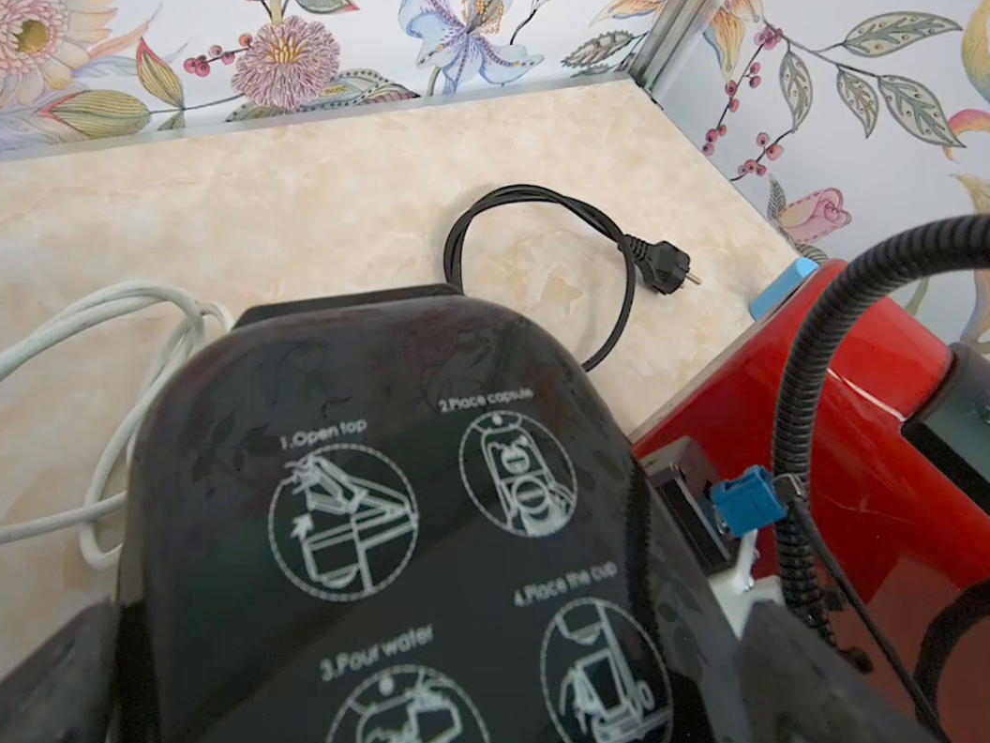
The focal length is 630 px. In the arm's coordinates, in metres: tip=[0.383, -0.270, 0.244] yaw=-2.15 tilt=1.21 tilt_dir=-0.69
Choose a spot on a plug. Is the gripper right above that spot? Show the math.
Plug: at (664, 262)
Going straight down, the gripper lands at: (434, 642)
Gap right in the image ≈ 0.250 m
Gap up in the image ≈ 0.319 m
Image right, in the arm's axes = (cos(yaw), sin(yaw)) = (cos(-2.15), sin(-2.15)) = (-0.547, -0.837)
Image up, in the arm's axes = (-sin(yaw), cos(yaw)) = (0.837, -0.547)
Move = gap right * image right + gap up * image up = 0.250 * (-0.547, -0.837) + 0.319 * (0.837, -0.547) = (0.130, -0.384) m
New position = tip + move = (0.383, -0.270) + (0.130, -0.384) = (0.513, -0.654) m
Length of the move = sqrt(0.130^2 + (-0.384)^2) = 0.405 m
Lined up (within 0.02 m)? 0.405 >= 0.02, so no
